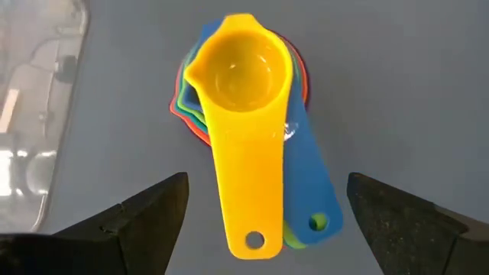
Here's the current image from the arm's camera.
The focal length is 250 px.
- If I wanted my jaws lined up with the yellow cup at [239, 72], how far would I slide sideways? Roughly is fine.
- Left: 15 mm.
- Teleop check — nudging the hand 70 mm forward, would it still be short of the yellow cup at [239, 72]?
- No.
